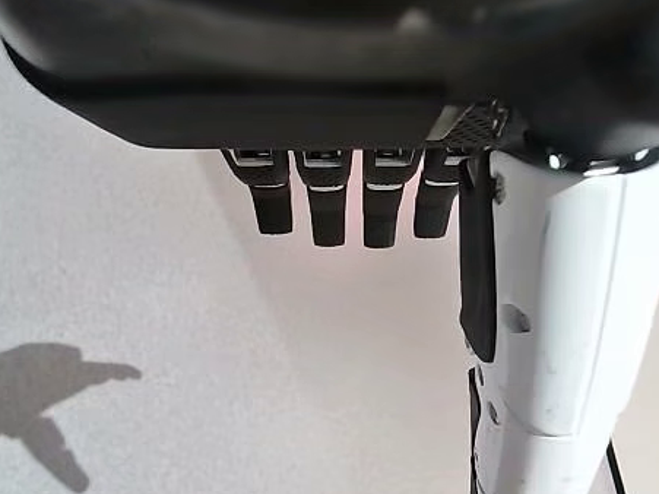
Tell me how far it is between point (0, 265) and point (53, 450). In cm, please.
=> Around 23.1cm.
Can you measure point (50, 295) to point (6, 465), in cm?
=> Around 20.0cm.
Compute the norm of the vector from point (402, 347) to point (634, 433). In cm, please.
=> Around 84.1cm.
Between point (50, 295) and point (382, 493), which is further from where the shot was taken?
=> Point (382, 493).
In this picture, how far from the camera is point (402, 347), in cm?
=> Around 105.0cm.
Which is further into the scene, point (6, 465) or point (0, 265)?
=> Point (0, 265).
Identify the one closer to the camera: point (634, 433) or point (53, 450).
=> Point (53, 450).
